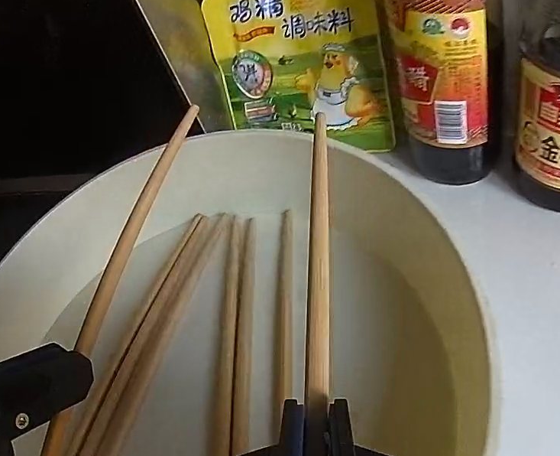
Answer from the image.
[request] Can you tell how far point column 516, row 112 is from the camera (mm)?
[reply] Roughly 245 millimeters.
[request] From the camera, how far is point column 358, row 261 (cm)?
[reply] Maybe 24.5 centimeters.
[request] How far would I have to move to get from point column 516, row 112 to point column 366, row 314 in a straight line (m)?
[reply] I get 0.149 meters.
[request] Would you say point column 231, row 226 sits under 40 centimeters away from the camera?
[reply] yes
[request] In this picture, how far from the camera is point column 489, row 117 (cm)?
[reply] The camera is 25.2 centimeters from point column 489, row 117.
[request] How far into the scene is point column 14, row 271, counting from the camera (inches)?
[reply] Point column 14, row 271 sits about 10.4 inches away.
